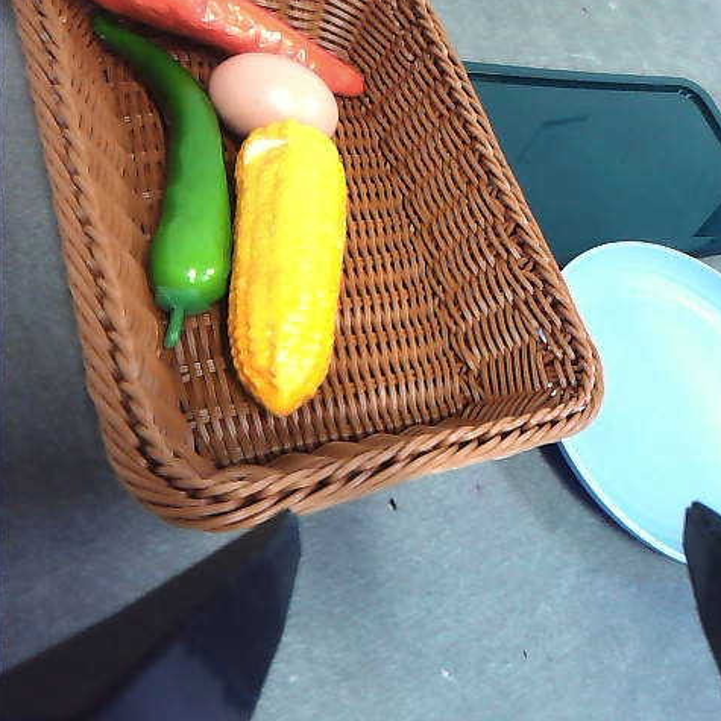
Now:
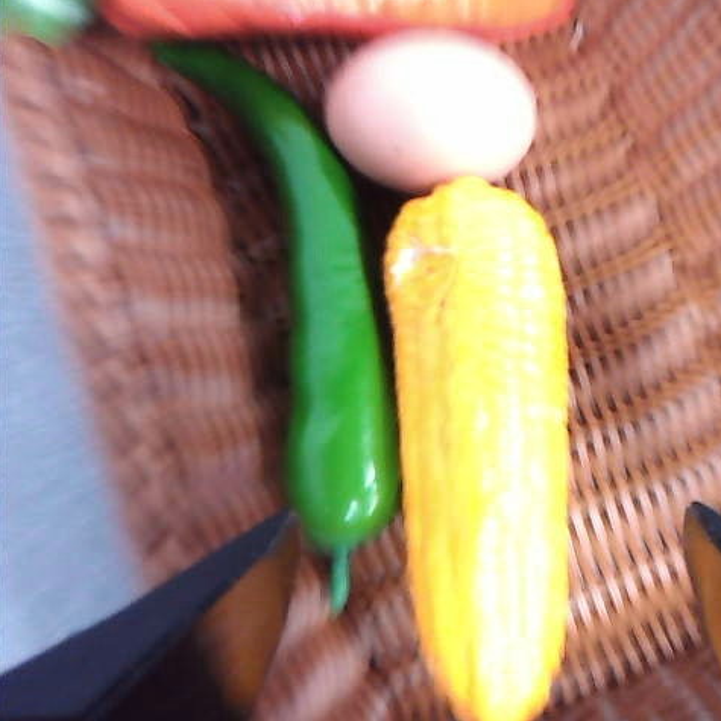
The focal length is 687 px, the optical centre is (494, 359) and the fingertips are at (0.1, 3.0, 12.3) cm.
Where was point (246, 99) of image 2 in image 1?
[155, 63]
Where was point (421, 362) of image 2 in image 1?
[257, 197]
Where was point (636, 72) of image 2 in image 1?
[394, 131]
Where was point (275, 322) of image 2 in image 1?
[144, 198]
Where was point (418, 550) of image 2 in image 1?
[242, 292]
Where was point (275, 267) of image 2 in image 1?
[150, 167]
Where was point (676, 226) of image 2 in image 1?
[412, 210]
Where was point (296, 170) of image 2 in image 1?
[185, 100]
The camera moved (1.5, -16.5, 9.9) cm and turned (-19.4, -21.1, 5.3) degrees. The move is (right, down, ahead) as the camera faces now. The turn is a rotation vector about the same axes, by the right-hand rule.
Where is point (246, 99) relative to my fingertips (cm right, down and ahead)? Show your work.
Match in image 1: (155, 63)
Lens distortion: small
Without the rotation = (155, 63) rotated by (19.4, 21.1, -5.3) degrees = (356, -184)
Disparity in y = -184 − 99 = -283 px
Pixels from centre = -184 − 359 = -543 px
Depth = (focal length × move down − pixels from centre × move ahead) / disparity = (687 × (-16.5) − (-543) × 9.9) / (-283) = (-11335.5 − (-5375.7)) / (-283) = -5959.8 / (-283) = 21.1 cm
Right of the camera = (x − centre x) × depth / focal length = (246 − 494) × 21.1 / 687 = -7.6 cm
Down from the camera = (y − centre y) × depth / focal length = (99 − 359) × 21.1 / 687 = -8.0 cm
Offset = (right, down, depth) − fingertips = (-7.6, -8.0, 21.1) − (0.1, 3.0, 12.3) = (-7.7, -11.0, 8.8) cm
Between the fingers? no
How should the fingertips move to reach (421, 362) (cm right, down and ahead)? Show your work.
Match in image 1: (257, 197)
Lens distortion: small
Without the rotation = (257, 197) rotated by (19.4, 21.1, -5.3) degrees = (480, -49)
Disparity in y = -49 − 362 = -411 px
Pixels from centre = -49 − 359 = -408 px
Depth = (focal length × move down − pixels from centre × move ahead) / disparity = (687 × (-16.5) − (-408) × 9.9) / (-411) = (-11335.5 − (-4039.2)) / (-411) = -7296.3 / (-411) = 17.8 cm
Right of the camera = (x − centre x) × depth / focal length = (421 − 494) × 17.8 / 687 = -1.9 cm
Down from the camera = (y − centre y) × depth / focal length = (362 − 359) × 17.8 / 687 = 0.1 cm
Offset = (right, down, depth) − fingertips = (-1.9, 0.1, 17.8) − (0.1, 3.0, 12.3) = (-2.0, -2.9, 5.5) cm
Between the fingers? no
